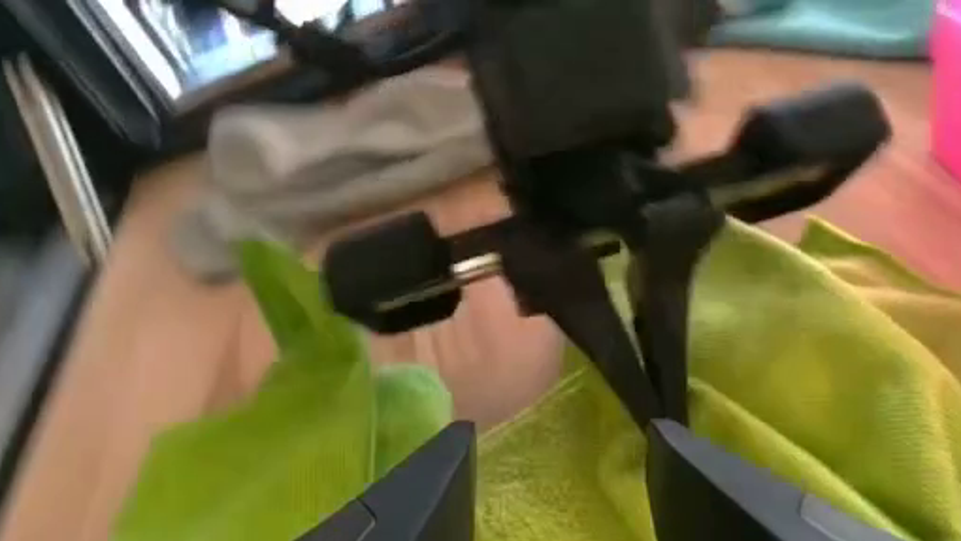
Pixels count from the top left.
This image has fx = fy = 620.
> Question for the scene: gripper goes 18 cm ahead in its facing direction — is the green cloth at (903, 398) still beyond it? Return a boolean.
False
> Please find the distance between the towel at (879, 29) and the gripper's fingertips. (in centimeters)
Approx. 38 cm.
> Does the green cloth at (903, 398) lie left or right of the jaws?
Right.
